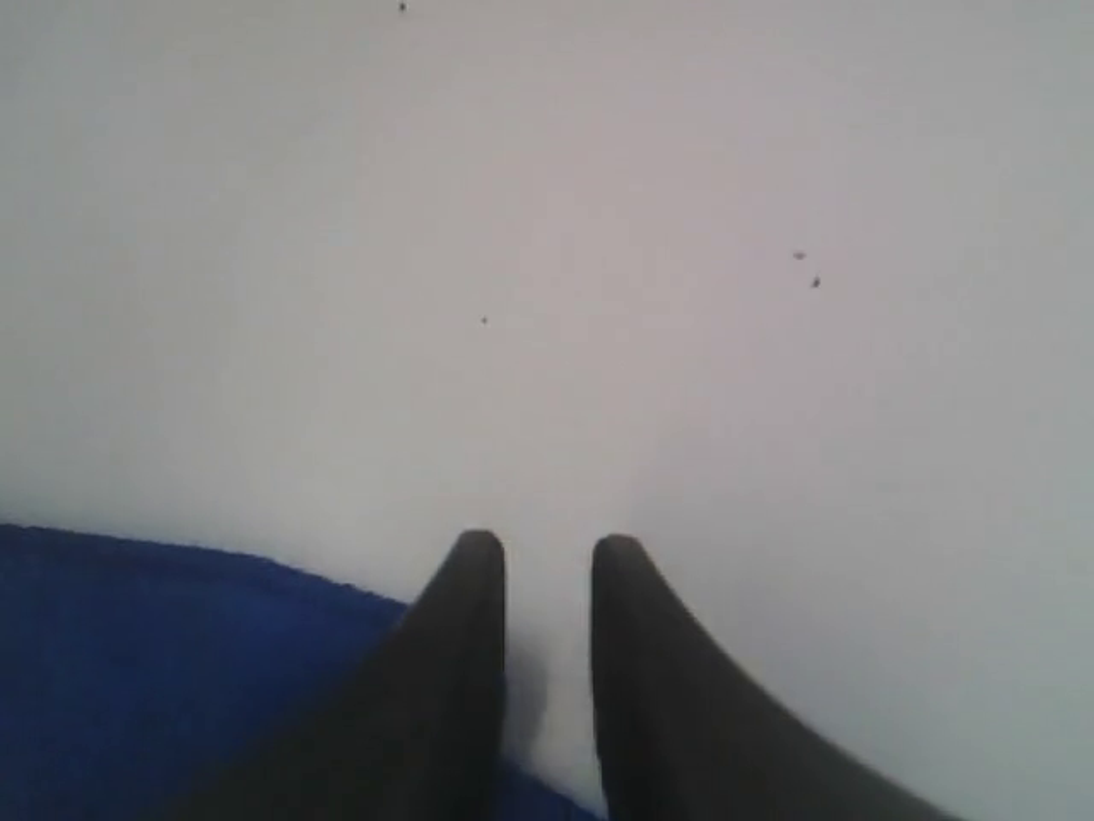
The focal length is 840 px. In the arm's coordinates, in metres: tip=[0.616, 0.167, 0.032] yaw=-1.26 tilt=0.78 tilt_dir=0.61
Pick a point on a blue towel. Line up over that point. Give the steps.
Blue towel: pixel (154, 657)
Spot straight below the gripper: (575, 613)
Gap right in the image ≈ -0.076 m
Gap up in the image ≈ -0.007 m
Image right, in the arm's axes = (cos(yaw), sin(yaw)) = (cos(-1.26), sin(-1.26)) = (0.306, -0.952)
Image up, in the arm's axes = (-sin(yaw), cos(yaw)) = (0.952, 0.306)
Move = gap right * image right + gap up * image up = -0.076 * (0.306, -0.952) + (-0.007) * (0.952, 0.306) = (-0.030, 0.070) m
New position = tip + move = (0.616, 0.167) + (-0.030, 0.070) = (0.586, 0.237) m
Length of the move = sqrt((-0.030)^2 + 0.070^2) = 0.076 m
Lined up before moving (within 0.02 m)? 0.076 >= 0.02, so no
